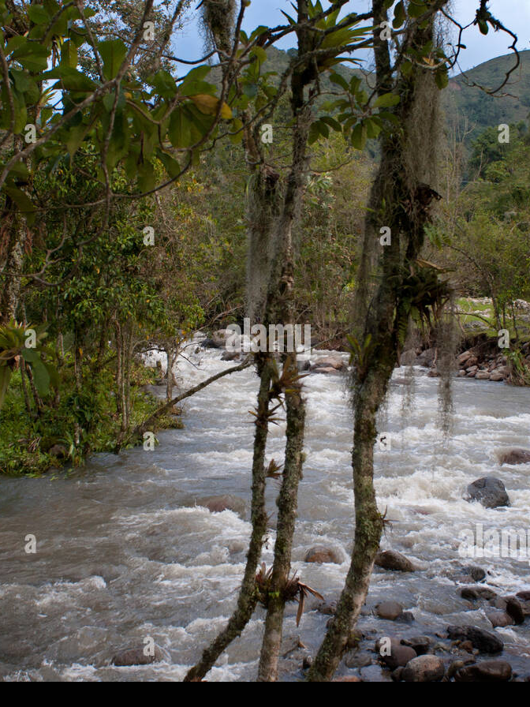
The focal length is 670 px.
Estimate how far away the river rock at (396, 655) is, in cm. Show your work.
Edge pixels: (408, 645), (387, 668)
Physical span ≈ 23.5 cm
Span in pixels = √((408 − 387)² + (668 − 645)²) = 31 px
Depth = focal length × physical span ÷ span in pixels = 670 × 23.5 ÷ 31 = 507.9 cm
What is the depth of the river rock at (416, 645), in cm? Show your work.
Edge pixels: (399, 644), (431, 640)
Physical span ≈ 25.6 cm
Span in pixels = √((431 − 399)² + (644 − 640)²) = 32 px
Depth = focal length × physical span ÷ span in pixels = 670 × 25.6 ÷ 32 = 536.0 cm
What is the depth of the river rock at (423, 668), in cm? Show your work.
Edge pixels: (401, 671), (446, 671)
Physical span ≈ 32.1 cm
Span in pixels = 446 − 401 = 45 px
Depth = focal length × physical span ÷ span in pixels = 670 × 32.1 ÷ 45 = 477.9 cm
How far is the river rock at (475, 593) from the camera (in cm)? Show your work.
Edge pixels: (459, 594), (497, 594)
Physical span ≈ 35.5 cm
Span in pixels = 497 − 459 = 38 px
Depth = focal length × physical span ÷ span in pixels = 670 × 35.5 ÷ 38 = 625.9 cm
